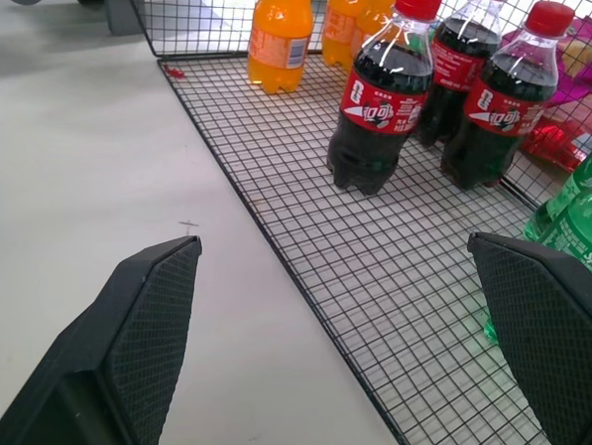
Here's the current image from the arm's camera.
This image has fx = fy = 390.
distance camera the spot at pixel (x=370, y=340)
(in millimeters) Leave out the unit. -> 243
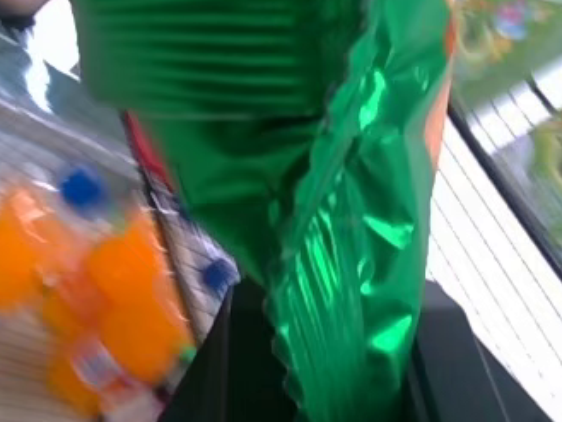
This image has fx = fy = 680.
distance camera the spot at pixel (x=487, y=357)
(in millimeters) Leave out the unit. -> 70
